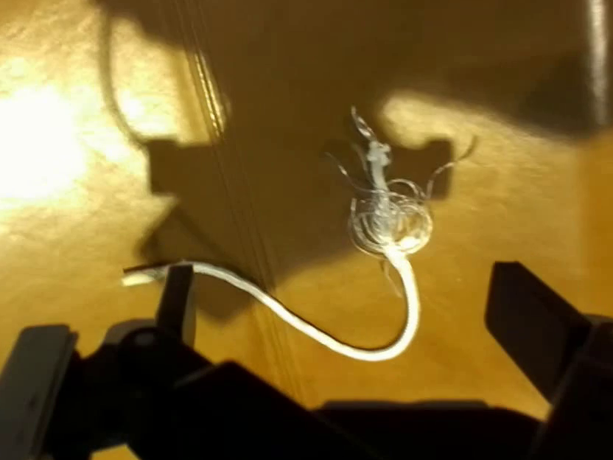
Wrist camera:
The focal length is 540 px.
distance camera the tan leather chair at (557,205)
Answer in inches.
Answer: About 12.5in
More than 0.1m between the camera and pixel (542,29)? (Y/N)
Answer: Y
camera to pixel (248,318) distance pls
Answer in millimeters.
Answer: About 328mm
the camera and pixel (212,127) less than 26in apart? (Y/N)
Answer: Y
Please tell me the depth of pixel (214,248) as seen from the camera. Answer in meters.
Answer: About 0.314m
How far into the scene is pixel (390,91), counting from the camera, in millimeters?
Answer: About 297mm
